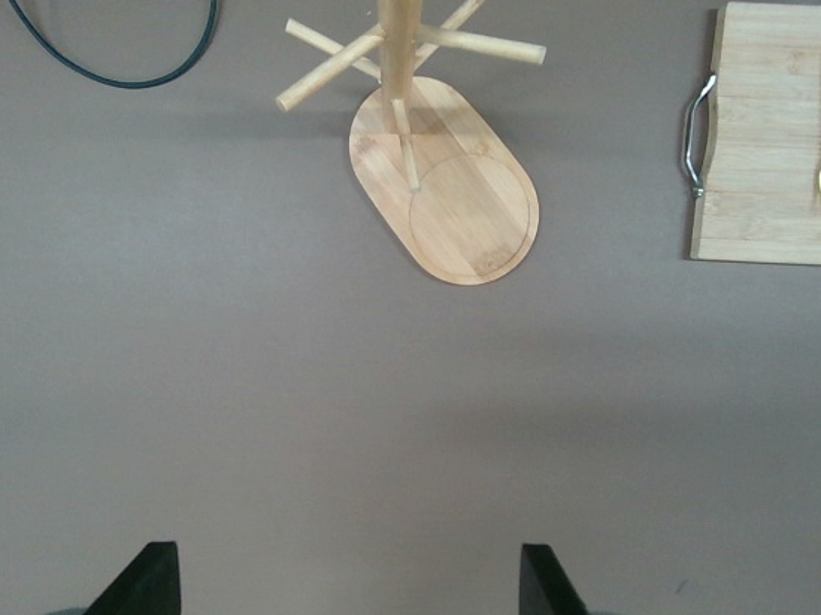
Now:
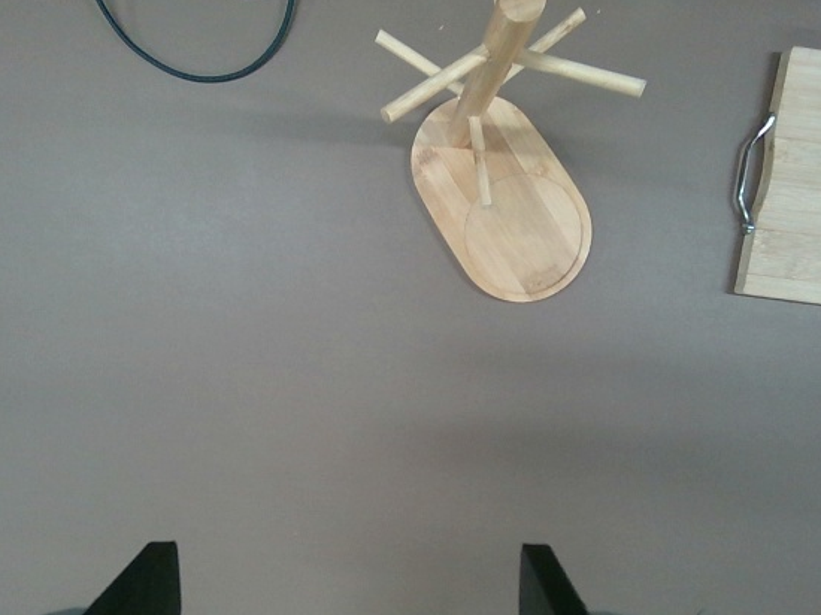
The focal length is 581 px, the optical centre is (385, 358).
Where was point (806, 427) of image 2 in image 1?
[775, 389]
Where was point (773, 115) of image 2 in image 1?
[715, 74]
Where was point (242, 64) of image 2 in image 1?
[171, 67]
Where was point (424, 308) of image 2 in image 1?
[376, 298]
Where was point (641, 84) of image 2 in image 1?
[540, 50]
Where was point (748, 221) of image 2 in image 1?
[698, 184]
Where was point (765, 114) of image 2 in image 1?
[706, 73]
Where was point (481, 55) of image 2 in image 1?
[376, 35]
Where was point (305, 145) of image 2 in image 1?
[242, 144]
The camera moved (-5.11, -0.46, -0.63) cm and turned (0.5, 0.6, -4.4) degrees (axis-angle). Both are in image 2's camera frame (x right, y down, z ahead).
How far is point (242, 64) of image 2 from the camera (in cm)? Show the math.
In image 1: (171, 67)
Lens distortion: small
With the camera's turn undone = (171, 67) rotated by (-0.5, -0.6, 4.4) degrees = (188, 56)
Shift in x = 188 - 242 = -54 px
Pixels from centre = 188 - 385 = -197 px
Depth = (focal length × move right - pixels from centre × move ahead) / shift = (581 × (-5.11) - (-197) × (-0.63)) / (-54) = (-2968.91 - 124.11) / (-54) = -3093.02 / (-54) = 57.3 cm
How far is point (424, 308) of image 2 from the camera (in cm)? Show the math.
In image 1: (376, 298)
Lens distortion: small
With the camera's turn undone = (376, 298) rotated by (-0.5, -0.6, 4.4) degrees = (374, 302)
Shift in x = 374 - 424 = -50 px
Pixels from centre = 374 - 385 = -11 px
Depth = (focal length × move right - pixels from centre × move ahead) / shift = (581 × (-5.11) - (-11) × (-0.63)) / (-50) = (-2968.91 - 6.93) / (-50) = -2975.84 / (-50) = 59.5 cm
